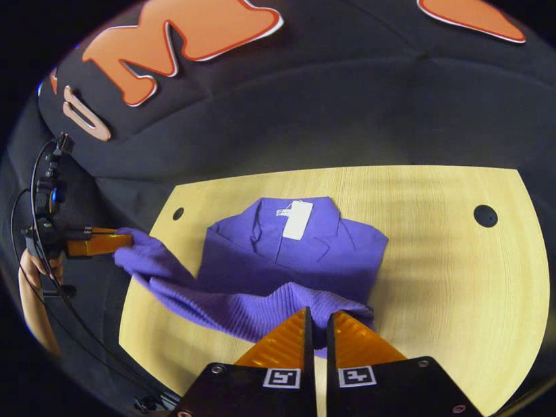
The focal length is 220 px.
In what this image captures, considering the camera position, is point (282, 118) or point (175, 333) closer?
point (282, 118)

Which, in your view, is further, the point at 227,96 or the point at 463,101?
the point at 227,96

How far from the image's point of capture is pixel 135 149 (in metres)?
0.537

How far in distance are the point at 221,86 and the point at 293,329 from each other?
0.371 meters

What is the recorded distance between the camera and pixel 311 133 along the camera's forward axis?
39.2 cm

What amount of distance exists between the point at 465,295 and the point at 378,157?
0.359m

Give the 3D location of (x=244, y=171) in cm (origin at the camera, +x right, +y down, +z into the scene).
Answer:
(-9.8, -12.0, 61.5)

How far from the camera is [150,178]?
76.6cm

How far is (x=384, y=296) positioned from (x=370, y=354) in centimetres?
27.2

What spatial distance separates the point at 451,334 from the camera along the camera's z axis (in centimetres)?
19.6

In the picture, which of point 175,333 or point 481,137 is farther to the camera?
point 175,333

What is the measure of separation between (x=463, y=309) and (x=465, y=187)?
0.947 feet

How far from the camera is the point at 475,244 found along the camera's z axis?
262 mm

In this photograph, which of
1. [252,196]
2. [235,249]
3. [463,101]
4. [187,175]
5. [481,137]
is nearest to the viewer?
[463,101]

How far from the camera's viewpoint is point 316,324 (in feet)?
0.394

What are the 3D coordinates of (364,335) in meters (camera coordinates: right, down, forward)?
(0.043, 0.076, 0.089)

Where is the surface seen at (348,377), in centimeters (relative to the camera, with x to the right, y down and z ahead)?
(2.3, 7.0, 5.3)

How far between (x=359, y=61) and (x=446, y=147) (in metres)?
0.263

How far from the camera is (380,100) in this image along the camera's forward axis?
0.266 m

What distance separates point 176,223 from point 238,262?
35.1 cm

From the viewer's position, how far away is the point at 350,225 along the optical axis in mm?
398

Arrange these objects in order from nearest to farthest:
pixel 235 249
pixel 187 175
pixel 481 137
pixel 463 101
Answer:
pixel 463 101 < pixel 481 137 < pixel 235 249 < pixel 187 175

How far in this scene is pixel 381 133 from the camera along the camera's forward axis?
342 millimetres
